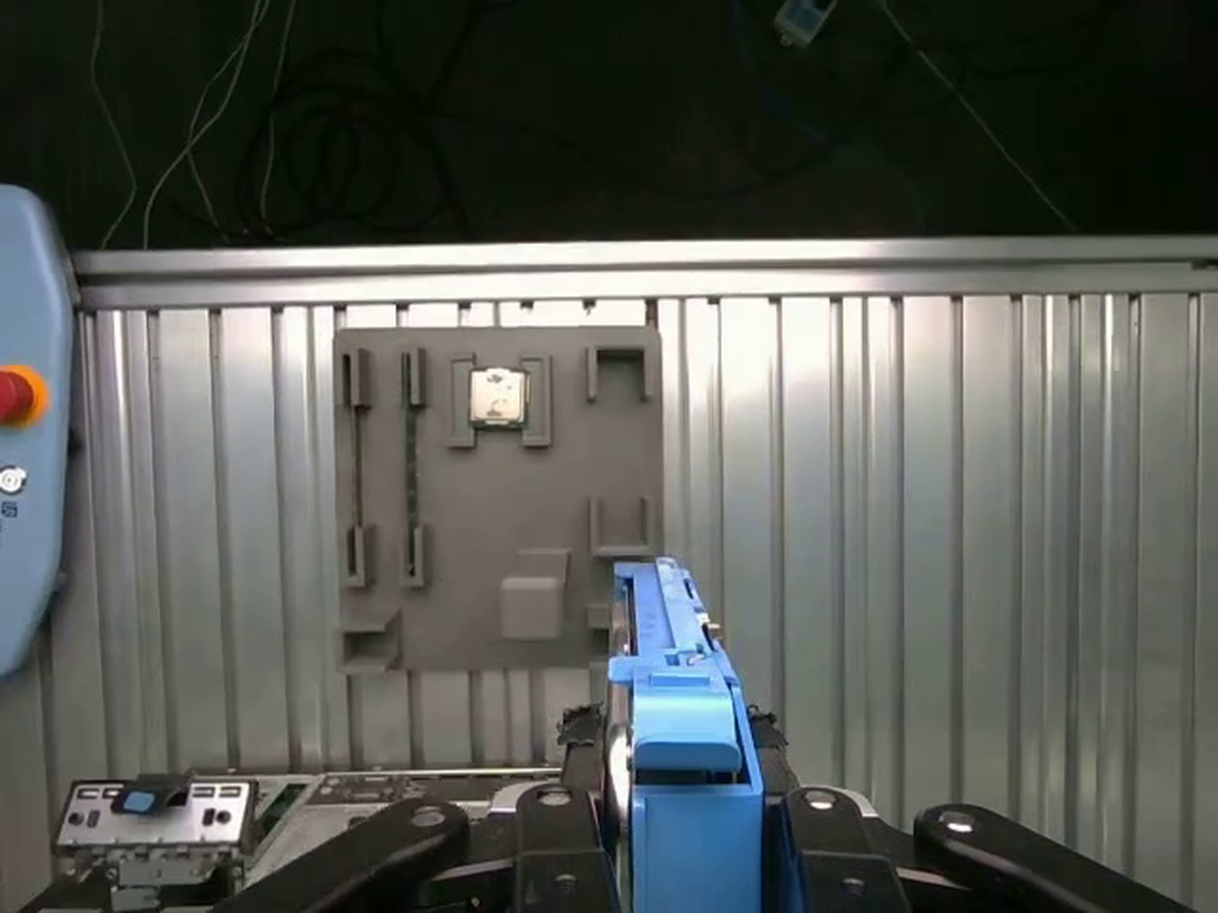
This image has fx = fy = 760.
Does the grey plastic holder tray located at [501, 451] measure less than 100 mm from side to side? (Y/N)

N

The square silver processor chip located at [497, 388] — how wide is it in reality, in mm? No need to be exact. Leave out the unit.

34

